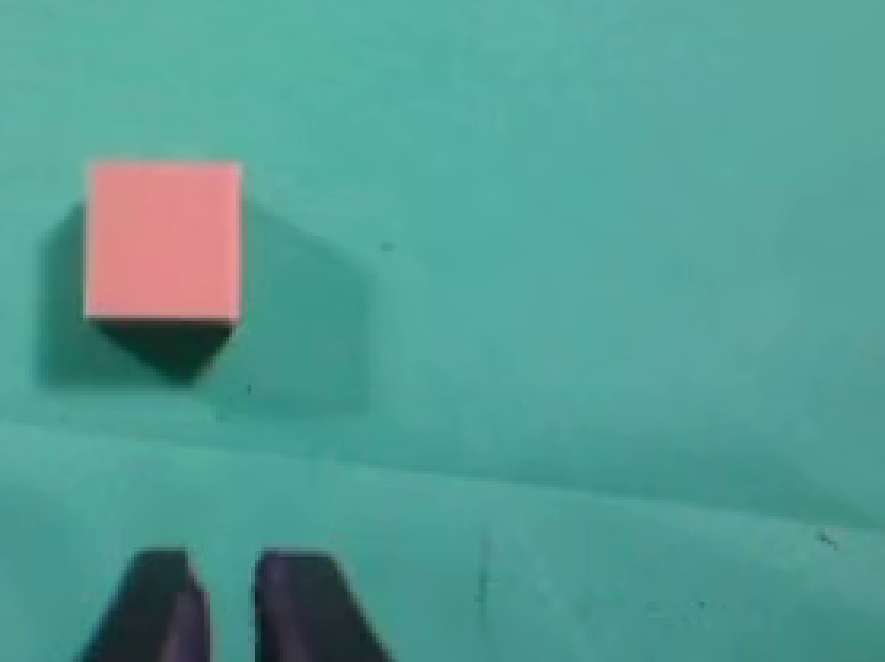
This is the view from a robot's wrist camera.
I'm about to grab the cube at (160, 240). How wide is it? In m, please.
Something like 0.030 metres.
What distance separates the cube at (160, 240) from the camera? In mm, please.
Roughly 305 millimetres.
